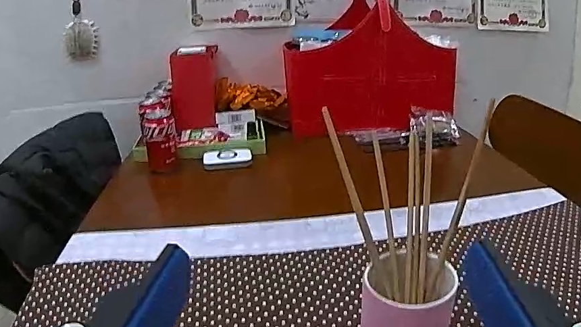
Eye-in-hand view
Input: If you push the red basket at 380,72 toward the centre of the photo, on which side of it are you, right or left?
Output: right
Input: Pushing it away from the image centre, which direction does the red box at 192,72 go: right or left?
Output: left
